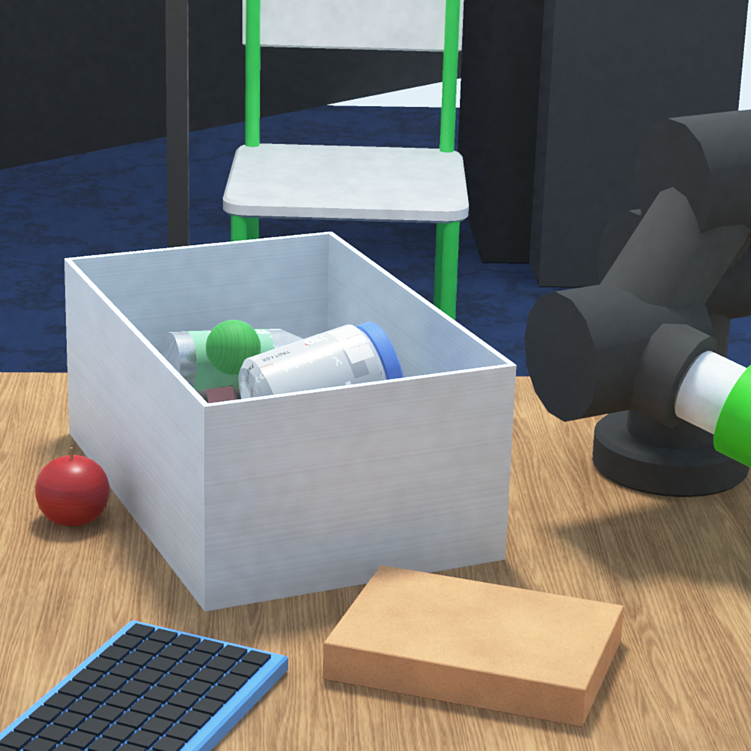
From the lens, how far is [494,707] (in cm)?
144.5

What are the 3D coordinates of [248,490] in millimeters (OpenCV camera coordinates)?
(-96, 87, 1554)

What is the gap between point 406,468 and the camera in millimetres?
1606

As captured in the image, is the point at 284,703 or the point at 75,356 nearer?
the point at 284,703

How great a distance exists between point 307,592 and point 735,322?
9.904 ft

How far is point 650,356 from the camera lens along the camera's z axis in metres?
1.644

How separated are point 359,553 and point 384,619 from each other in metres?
0.117

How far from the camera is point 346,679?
4.840 ft

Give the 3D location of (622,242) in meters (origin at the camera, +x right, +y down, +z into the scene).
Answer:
(0.214, -0.116, 1.776)

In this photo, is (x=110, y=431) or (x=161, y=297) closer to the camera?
(x=110, y=431)

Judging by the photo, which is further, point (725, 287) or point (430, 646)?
point (725, 287)

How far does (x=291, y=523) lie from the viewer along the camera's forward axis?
5.184 feet

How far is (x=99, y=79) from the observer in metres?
5.647

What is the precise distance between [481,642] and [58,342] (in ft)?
9.454

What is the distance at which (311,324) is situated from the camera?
6.424 feet

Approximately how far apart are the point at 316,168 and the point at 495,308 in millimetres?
823

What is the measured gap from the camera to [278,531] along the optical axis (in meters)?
1.578
